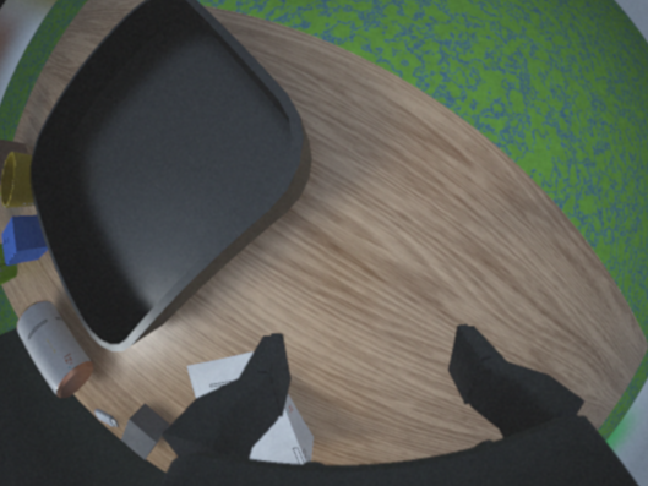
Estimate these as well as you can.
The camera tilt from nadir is 6 degrees.
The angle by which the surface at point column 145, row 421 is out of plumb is 1 degree.
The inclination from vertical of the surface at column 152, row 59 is 90 degrees.
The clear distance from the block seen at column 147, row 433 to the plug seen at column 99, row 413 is 40 mm.
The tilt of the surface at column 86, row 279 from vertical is 0 degrees.
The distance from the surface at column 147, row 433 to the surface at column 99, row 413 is 145 mm.
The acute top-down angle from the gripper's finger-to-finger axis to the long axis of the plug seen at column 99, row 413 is 4 degrees.
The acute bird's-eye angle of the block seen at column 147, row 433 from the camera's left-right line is 51 degrees.
